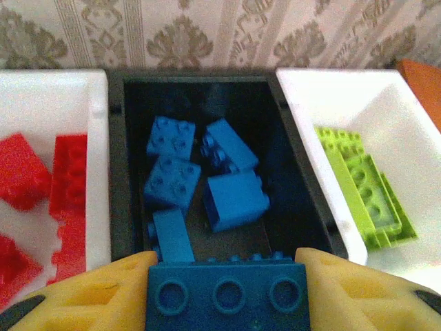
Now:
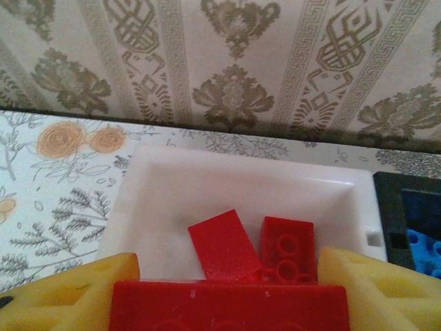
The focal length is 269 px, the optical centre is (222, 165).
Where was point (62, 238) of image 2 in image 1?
out of view
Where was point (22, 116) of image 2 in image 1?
out of view
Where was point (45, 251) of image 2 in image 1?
out of view
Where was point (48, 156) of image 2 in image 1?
out of view
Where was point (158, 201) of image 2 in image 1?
out of view
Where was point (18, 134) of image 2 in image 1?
out of view
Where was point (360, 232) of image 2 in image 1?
[91, 112]
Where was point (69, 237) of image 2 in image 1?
out of view
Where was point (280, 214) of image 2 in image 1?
[62, 129]
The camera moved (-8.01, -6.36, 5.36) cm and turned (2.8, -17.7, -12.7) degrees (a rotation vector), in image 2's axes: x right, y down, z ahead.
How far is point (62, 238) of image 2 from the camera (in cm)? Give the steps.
Same point in image 1: out of view, so can't triangulate
Depth ≈ 19.0 cm
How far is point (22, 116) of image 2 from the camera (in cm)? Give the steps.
Same point in image 1: out of view, so can't triangulate
Depth ≈ 24.4 cm
